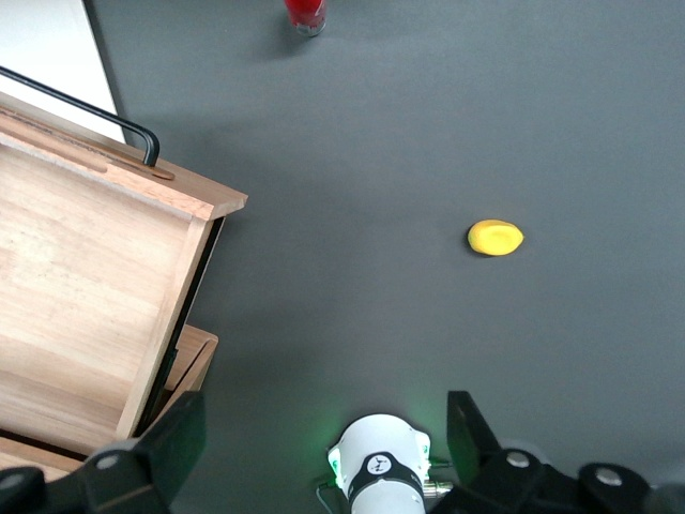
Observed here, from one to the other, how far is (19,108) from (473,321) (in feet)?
2.207

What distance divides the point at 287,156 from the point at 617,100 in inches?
20.35

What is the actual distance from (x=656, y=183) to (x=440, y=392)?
1.661 feet

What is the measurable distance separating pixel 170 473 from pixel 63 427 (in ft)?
1.366

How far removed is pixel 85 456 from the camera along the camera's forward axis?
1.341ft

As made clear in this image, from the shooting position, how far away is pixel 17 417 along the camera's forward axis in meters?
0.419

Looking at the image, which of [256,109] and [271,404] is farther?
[271,404]

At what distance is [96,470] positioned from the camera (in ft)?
0.307

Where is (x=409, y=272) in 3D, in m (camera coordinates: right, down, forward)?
(0.103, 0.025, 0.690)

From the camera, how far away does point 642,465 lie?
2.692 ft

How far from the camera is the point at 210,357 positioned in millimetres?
662

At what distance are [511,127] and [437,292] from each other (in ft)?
0.943

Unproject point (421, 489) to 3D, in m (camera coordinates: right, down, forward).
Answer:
(0.119, 0.377, 0.663)

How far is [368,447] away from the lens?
70.0 centimetres

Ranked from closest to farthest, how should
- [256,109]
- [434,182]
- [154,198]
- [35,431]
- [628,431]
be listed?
[154,198]
[35,431]
[256,109]
[434,182]
[628,431]

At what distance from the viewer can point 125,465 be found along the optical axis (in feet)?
0.312

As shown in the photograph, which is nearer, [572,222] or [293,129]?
[293,129]

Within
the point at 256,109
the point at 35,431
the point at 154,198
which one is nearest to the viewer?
the point at 154,198

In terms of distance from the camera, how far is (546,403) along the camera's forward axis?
0.771m

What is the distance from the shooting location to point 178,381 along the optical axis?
1.827 ft

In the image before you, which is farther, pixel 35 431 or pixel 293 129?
pixel 293 129

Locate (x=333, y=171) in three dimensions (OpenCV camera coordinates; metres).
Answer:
(-0.022, -0.133, 0.640)

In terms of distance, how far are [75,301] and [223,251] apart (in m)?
0.242
